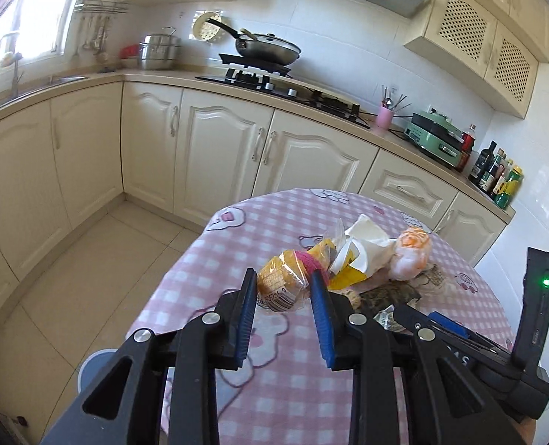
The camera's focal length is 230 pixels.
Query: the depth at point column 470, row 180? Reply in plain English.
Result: Point column 470, row 180 has a depth from the camera of 879 mm.
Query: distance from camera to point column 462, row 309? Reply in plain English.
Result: The distance from the camera to point column 462, row 309 is 251 mm.
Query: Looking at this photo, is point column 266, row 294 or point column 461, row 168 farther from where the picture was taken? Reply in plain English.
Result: Checking point column 266, row 294 against point column 461, row 168, the farther from the camera turns out to be point column 461, row 168.
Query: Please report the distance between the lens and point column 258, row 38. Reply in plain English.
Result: The distance from the camera to point column 258, row 38 is 775 mm.
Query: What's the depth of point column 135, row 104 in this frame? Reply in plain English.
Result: Point column 135, row 104 is at a depth of 864 mm.
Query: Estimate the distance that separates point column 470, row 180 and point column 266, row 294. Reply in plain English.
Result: Point column 266, row 294 lies at a distance from point column 470, row 180 of about 1307 mm.
